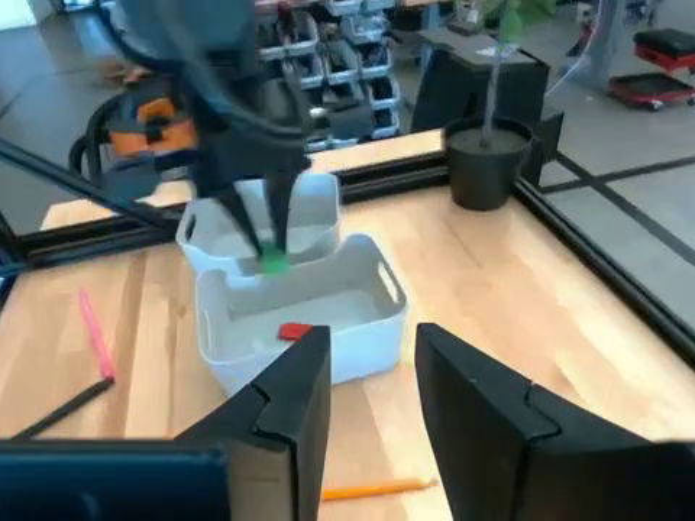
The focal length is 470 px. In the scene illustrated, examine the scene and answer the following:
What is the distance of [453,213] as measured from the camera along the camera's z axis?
0.677 metres

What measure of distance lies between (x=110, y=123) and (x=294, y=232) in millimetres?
1913

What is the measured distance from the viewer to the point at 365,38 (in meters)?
2.142

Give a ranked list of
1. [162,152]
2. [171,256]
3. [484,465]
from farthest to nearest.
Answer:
[171,256]
[162,152]
[484,465]

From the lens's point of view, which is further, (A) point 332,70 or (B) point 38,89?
(B) point 38,89

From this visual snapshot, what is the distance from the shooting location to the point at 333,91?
88.37 inches

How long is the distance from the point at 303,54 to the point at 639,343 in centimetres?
199.2

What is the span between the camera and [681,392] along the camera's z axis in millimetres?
431

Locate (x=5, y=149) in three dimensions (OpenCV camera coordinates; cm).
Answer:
(-40.9, -13.2, 53.7)

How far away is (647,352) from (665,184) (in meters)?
2.102

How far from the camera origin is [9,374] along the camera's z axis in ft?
1.642

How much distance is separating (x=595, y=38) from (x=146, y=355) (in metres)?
3.445

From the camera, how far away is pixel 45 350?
52.4 cm

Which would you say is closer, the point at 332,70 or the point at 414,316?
the point at 414,316

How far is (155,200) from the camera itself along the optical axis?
75.3cm

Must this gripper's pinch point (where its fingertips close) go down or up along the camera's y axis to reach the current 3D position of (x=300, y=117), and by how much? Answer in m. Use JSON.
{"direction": "up", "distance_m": 0.099}

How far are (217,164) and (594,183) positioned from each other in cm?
231.8

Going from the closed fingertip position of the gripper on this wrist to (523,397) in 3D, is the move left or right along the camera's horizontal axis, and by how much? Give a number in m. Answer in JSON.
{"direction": "right", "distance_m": 0.021}

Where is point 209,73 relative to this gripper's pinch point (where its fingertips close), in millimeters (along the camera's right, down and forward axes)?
(-85, -127, 157)

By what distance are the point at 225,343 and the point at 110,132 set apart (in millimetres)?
2021

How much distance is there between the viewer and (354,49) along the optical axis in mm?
2188

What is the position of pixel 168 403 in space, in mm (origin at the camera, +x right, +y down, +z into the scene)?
(-179, 143, 459)

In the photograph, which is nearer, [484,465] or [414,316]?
[484,465]

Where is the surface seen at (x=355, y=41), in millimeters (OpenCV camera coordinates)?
(34, -1007, 2154)

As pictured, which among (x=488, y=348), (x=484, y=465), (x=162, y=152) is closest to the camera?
(x=484, y=465)

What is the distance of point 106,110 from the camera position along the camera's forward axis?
7.176ft

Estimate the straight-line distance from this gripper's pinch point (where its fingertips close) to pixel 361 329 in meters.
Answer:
0.306
